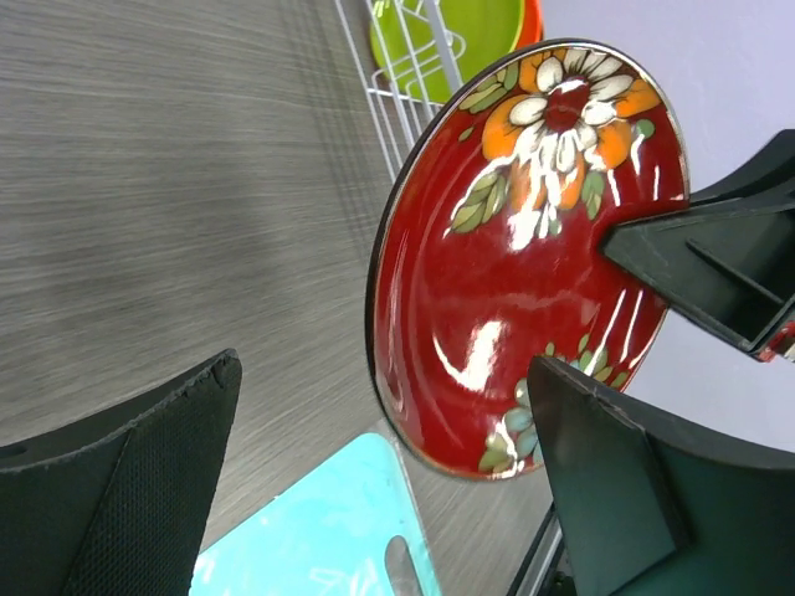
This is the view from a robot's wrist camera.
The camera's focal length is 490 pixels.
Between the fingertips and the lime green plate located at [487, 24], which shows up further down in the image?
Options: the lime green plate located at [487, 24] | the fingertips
the fingertips
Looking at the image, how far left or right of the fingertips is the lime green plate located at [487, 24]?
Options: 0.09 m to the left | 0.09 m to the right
0.09 m to the right
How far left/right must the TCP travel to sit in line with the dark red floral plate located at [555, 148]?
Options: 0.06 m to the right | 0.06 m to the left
0.06 m to the right
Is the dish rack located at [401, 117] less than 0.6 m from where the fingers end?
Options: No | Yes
Yes
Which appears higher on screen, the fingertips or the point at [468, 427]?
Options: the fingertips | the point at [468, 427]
the fingertips
